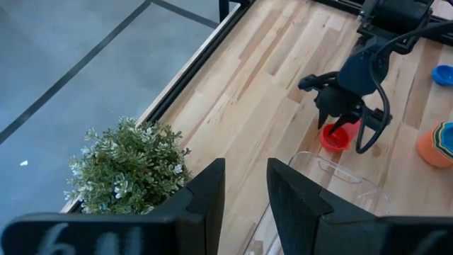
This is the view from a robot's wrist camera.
Is the leafy green plant near 131,173 rightward of where the gripper currently is?
[1] No [2] Yes
1
Advance the TCP 4 in along its approach direction: would it remain short of the leafy green plant near 131,173?
[1] No [2] Yes
2
In camera terms, does the TCP go up or down to point at the leafy green plant near 131,173?
[1] up [2] down
2
